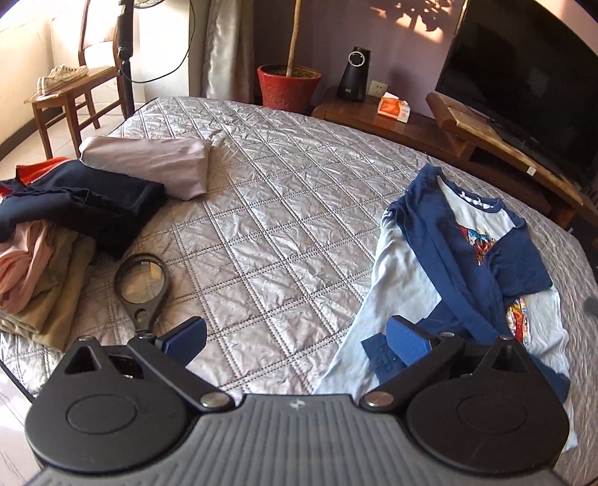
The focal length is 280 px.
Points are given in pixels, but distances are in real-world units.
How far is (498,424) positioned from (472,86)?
1.182 metres

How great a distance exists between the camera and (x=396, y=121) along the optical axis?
0.962 m

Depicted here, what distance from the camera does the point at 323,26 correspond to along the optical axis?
96.7 cm

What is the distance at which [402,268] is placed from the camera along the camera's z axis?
0.304 m

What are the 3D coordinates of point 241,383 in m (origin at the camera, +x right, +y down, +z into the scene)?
(-0.045, 0.109, 0.209)

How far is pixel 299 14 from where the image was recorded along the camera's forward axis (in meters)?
0.708

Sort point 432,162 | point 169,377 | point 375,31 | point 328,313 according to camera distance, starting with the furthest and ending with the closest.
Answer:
point 375,31 > point 432,162 > point 328,313 > point 169,377

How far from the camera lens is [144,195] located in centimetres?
29.3

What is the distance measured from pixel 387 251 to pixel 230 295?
185 millimetres

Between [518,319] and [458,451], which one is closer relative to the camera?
[458,451]

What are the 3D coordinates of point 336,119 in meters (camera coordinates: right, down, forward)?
(0.149, -0.482, 0.917)

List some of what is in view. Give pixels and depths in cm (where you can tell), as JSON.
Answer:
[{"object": "bed", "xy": [269, 209], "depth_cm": 34.2}, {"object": "magnifying glass", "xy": [142, 288]}, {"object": "shirt", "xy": [407, 284], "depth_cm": 29.1}, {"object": "folded pale garment", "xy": [153, 165], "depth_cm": 31.0}]

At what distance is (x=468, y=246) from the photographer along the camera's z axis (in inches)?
13.08

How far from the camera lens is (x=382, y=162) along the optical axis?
456mm

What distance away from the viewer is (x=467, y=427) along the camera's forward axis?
4.2cm

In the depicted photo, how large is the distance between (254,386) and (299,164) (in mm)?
328

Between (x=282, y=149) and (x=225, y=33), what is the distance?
2.641 feet

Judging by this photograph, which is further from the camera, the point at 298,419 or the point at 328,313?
the point at 328,313
